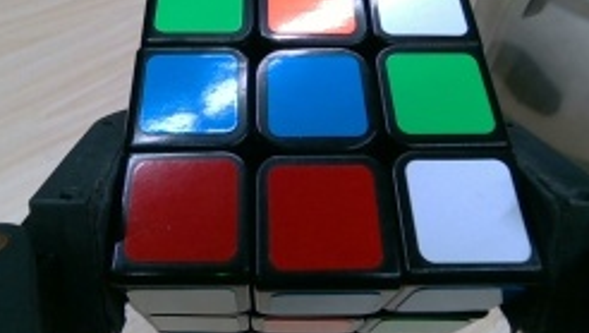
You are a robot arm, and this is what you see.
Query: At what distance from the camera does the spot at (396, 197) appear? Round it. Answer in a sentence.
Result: The camera is separated from the spot at (396, 197) by 3 inches.
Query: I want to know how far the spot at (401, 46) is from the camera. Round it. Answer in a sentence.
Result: The photo places the spot at (401, 46) at a depth of 3 inches.
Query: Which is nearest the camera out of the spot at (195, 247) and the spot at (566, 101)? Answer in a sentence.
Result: Between the spot at (195, 247) and the spot at (566, 101), the one closer to the camera is the spot at (195, 247).
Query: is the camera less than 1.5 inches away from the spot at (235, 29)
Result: no
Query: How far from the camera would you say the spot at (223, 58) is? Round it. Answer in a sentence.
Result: In camera coordinates, the spot at (223, 58) has a depth of 3 inches.
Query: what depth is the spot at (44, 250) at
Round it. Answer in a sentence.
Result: In camera coordinates, the spot at (44, 250) has a depth of 3 inches.
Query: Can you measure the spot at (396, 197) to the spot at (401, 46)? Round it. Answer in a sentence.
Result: The spot at (401, 46) lies at a distance from the spot at (396, 197) of about 1 inch.
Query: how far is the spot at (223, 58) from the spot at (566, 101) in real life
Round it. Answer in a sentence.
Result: In the real scene, the spot at (566, 101) and the spot at (223, 58) are separated by 8 inches, point to point.
